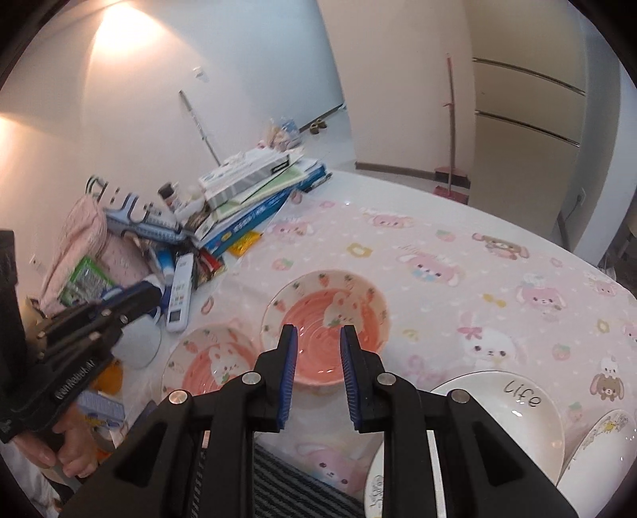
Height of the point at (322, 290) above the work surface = 3.9 cm
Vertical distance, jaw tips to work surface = 13.6 cm
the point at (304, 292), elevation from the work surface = 4.2 cm
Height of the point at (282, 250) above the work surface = 0.0 cm
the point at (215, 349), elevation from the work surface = 5.4 cm
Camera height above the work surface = 25.6 cm
